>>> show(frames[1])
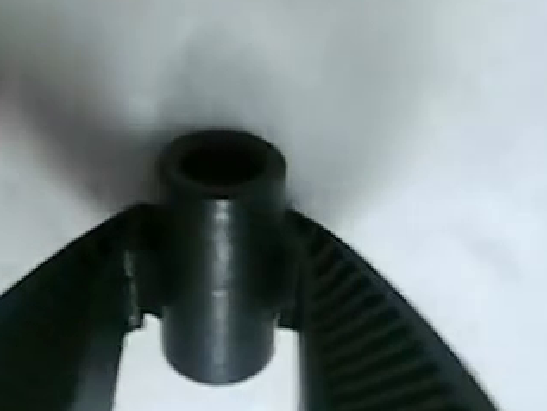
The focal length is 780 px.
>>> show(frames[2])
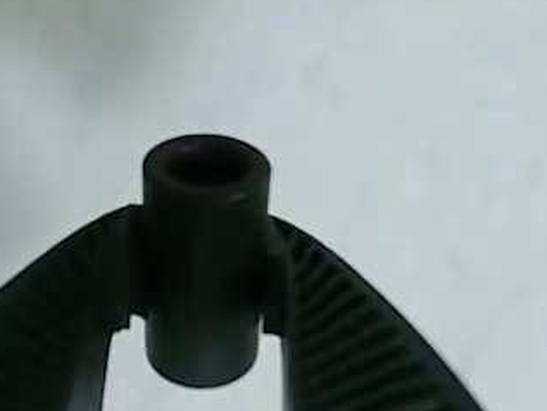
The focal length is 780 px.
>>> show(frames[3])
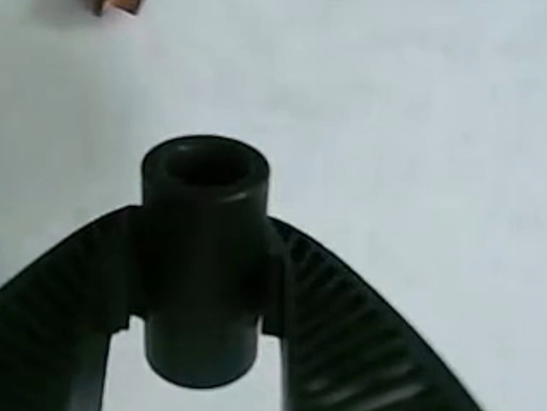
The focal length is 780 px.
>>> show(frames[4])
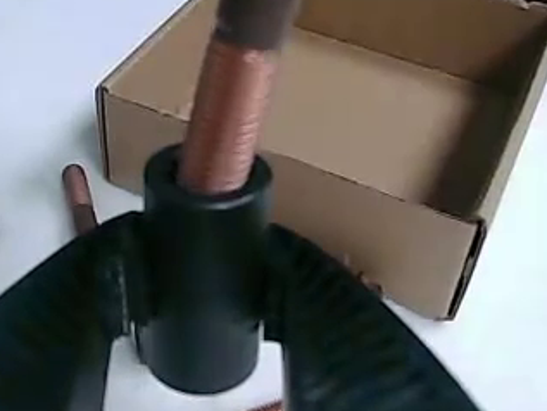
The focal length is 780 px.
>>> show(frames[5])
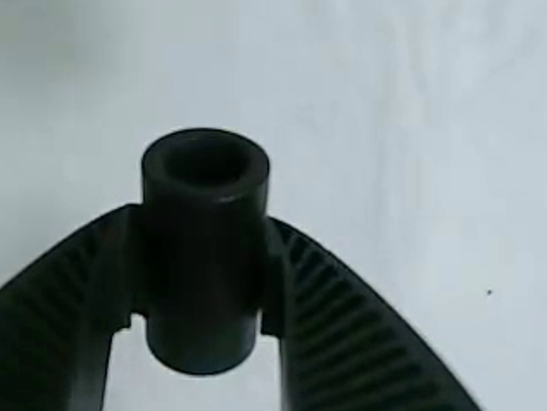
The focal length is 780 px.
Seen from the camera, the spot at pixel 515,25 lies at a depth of 18 cm.
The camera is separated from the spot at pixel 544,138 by 19 cm.
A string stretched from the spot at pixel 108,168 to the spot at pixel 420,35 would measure 8 cm.
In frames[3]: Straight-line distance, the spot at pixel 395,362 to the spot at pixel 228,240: 3 cm.
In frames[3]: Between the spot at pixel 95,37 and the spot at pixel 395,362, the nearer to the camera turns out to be the spot at pixel 395,362.
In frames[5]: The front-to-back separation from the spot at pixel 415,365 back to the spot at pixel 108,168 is 9 cm.
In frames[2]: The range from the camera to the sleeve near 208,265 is 12 cm.
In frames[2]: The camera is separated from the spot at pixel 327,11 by 17 cm.
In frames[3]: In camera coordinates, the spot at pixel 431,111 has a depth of 20 cm.
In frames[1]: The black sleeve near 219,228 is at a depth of 10 cm.
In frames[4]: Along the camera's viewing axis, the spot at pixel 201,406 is 26 cm out.
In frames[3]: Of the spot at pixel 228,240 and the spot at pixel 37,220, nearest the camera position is the spot at pixel 228,240.
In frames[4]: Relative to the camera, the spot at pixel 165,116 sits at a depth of 28 cm.
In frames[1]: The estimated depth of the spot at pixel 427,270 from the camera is 11 cm.
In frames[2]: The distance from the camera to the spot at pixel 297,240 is 13 cm.
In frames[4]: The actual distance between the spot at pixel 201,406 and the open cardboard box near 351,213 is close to 8 cm.
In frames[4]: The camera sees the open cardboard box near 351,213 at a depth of 27 cm.
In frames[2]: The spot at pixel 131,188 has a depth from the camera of 17 cm.
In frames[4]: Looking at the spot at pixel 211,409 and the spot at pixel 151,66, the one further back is the spot at pixel 151,66.
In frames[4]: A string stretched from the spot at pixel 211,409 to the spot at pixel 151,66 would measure 14 cm.
